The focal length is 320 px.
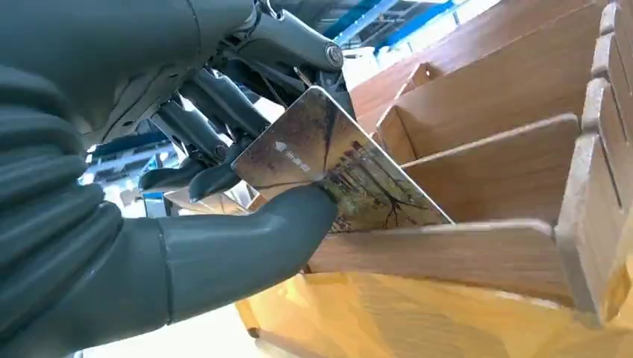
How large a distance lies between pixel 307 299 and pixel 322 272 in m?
0.029

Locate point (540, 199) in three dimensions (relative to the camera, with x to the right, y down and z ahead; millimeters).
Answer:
(61, 5, 89)

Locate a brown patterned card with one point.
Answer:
(337,168)

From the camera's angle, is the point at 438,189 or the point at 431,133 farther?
the point at 431,133

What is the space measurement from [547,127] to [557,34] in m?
0.074

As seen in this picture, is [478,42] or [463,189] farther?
[478,42]

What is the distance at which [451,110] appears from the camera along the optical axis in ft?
0.540

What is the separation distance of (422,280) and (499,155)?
0.138ft

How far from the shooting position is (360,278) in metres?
0.112

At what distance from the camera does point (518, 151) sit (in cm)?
8.7

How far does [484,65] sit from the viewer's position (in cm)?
14.7

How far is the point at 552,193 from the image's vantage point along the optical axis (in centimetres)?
8.6

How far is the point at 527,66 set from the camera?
13.5 centimetres

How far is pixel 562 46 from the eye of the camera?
12.6 cm

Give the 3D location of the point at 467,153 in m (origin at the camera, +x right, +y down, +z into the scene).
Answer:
(0.044, -0.008, 0.096)

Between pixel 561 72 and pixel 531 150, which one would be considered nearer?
pixel 531 150

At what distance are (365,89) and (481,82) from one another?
0.393 ft

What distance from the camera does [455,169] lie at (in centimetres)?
10.1
